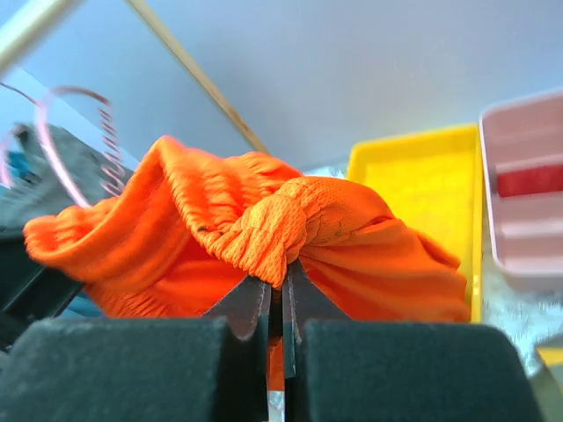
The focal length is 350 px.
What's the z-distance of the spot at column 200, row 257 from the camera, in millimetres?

About 188 mm

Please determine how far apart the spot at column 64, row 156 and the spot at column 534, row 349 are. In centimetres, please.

About 73.1 cm

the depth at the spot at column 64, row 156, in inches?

About 21.4 in

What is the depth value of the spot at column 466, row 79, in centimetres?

About 62.6 cm

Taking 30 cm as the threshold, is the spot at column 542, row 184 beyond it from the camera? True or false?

True

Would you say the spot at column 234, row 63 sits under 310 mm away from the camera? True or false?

False

